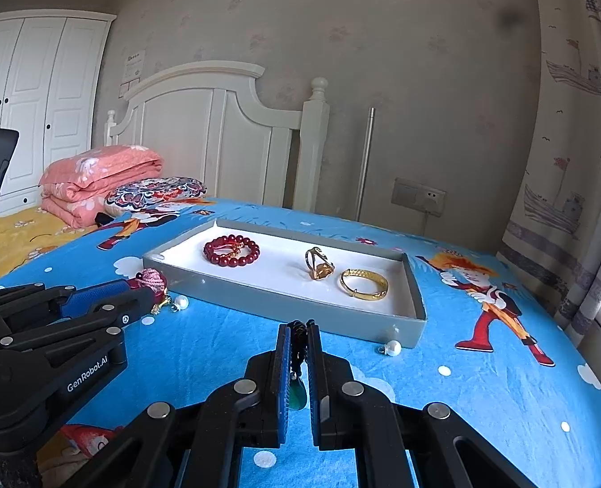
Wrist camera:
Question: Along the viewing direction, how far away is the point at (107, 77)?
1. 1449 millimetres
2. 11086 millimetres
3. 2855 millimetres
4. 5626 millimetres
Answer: 1

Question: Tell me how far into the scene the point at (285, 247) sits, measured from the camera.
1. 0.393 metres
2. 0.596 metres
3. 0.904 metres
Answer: 1

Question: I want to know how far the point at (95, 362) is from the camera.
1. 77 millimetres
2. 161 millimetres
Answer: 1

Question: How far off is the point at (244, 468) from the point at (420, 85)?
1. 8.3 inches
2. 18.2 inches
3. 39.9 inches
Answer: 3

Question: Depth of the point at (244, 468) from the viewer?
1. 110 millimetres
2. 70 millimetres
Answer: 1

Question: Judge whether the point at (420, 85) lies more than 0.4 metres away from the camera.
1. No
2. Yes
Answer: 2

